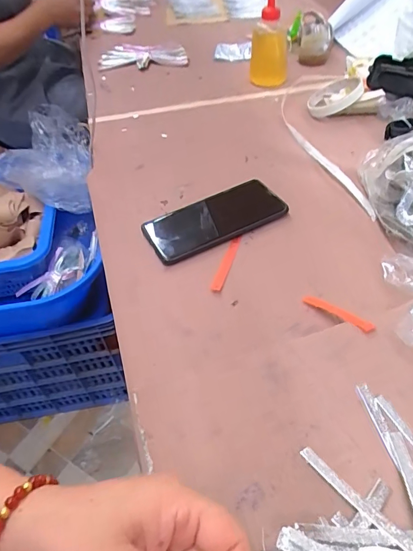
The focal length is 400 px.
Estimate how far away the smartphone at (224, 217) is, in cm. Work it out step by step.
Edges: (151, 246), (276, 195)
Physical size across the view ≈ 15.7 cm
Size in pixels = √((276 - 151)² + (246 - 195)²) = 135 px
Distance from the camera = focal length × physical size / size in pixels = 400 × 15.7 / 135 = 46.5 cm
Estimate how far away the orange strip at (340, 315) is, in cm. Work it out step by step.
Edges: (304, 297), (373, 330)
Physical size across the view ≈ 7.0 cm
Size in pixels = √((373 - 304)² + (330 - 297)²) = 76 px
Distance from the camera = focal length × physical size / size in pixels = 400 × 7.0 / 76 = 36.8 cm
